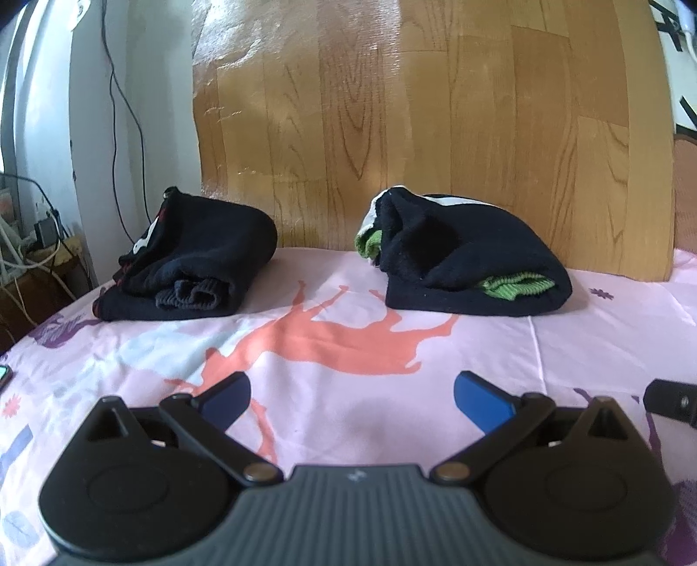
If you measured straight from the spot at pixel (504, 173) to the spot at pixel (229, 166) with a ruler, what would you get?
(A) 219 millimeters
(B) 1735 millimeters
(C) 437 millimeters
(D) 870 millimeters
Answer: C
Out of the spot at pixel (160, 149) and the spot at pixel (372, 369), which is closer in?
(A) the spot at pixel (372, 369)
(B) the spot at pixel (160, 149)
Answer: A
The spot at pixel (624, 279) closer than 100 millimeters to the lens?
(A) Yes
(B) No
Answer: B
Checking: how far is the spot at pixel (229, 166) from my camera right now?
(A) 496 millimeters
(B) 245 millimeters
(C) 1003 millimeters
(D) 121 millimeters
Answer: A
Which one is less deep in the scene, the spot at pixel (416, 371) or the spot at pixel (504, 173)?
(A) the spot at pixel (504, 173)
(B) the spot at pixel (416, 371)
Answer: B
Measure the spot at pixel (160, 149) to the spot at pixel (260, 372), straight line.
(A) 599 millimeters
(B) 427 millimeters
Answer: A
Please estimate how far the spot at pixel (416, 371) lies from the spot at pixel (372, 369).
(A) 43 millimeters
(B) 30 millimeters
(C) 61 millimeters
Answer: B
